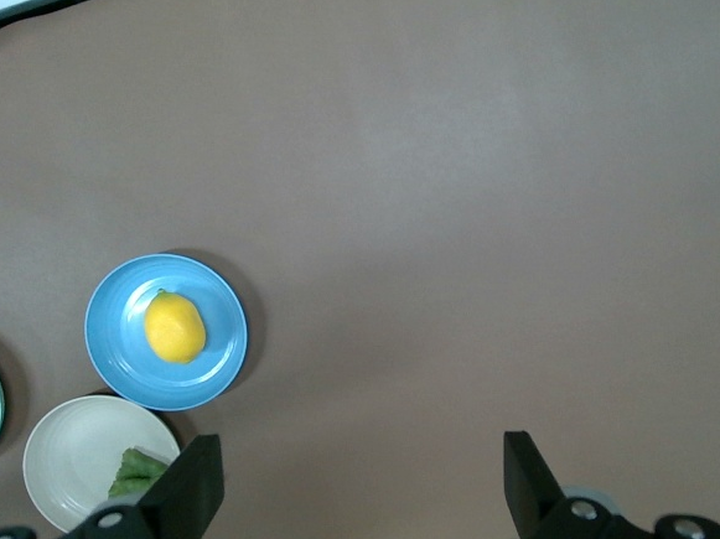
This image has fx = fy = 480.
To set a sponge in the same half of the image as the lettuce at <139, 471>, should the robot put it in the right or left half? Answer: left
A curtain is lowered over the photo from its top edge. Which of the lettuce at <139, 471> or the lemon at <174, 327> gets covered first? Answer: the lemon
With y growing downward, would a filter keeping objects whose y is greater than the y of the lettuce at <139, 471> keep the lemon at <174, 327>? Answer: no
